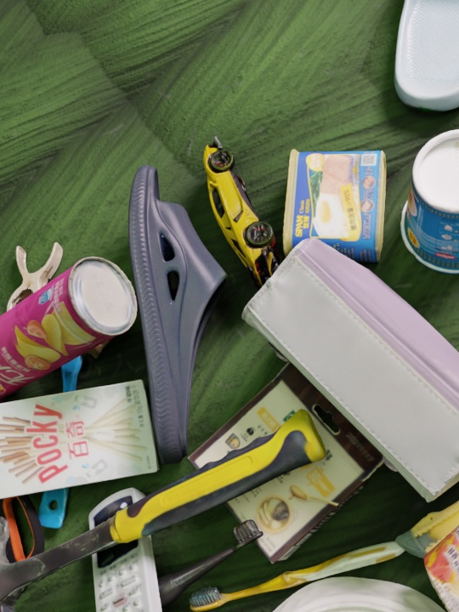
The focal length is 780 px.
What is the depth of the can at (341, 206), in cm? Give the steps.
Endpoints: (363, 150), (363, 263)
True size ~ 10.1 cm
Size in the image = 263 - 150 = 113 px
Depth = focal length * true size / size in the image = 780 * 10.1 / 113 = 69.7 cm
